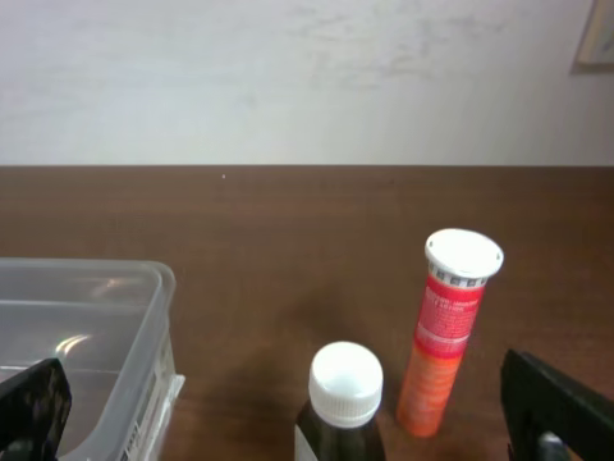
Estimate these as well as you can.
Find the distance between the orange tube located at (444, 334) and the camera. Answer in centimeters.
21.8 cm
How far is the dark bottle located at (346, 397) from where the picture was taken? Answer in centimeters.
15.8 cm
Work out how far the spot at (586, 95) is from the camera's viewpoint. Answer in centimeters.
58.7 cm
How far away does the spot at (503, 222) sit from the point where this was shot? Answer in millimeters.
493 mm
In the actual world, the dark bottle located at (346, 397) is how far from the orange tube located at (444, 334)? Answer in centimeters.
8.3 cm
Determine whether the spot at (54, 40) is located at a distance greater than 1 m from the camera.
No
